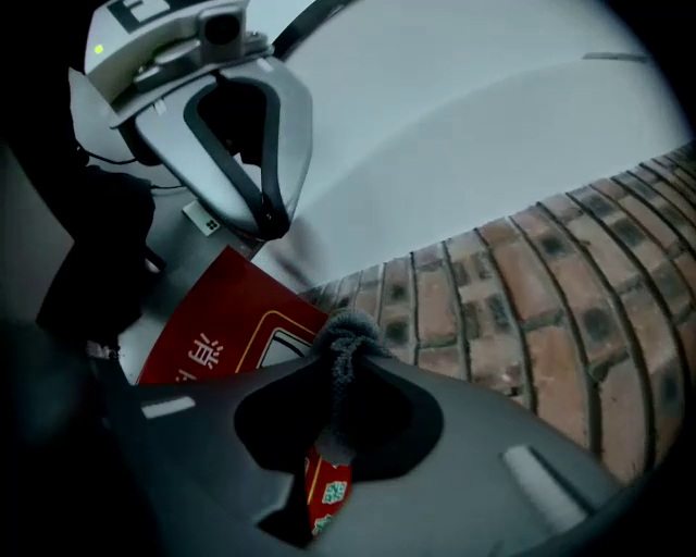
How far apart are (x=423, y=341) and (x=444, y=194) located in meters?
0.237

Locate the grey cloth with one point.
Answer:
(338, 375)

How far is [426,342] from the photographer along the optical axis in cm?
18.2

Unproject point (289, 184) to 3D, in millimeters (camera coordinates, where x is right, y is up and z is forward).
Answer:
(-23, 36, 62)

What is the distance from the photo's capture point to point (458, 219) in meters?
0.244

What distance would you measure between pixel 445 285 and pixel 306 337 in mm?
199

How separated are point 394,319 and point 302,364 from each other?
18.5cm

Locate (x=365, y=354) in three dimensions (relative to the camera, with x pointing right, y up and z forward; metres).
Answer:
(0.013, -0.055, 0.102)

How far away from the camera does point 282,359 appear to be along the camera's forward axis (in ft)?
0.317

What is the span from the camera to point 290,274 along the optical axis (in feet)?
1.746

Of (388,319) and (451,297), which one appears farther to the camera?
(388,319)

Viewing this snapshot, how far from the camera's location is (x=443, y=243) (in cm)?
26.4

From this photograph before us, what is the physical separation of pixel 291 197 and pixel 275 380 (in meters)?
0.078

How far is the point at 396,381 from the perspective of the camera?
0.066 m

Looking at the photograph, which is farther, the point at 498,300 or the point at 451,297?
the point at 451,297

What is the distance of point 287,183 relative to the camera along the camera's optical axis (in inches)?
2.42

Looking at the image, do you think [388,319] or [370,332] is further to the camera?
[388,319]

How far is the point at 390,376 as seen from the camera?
0.231 ft
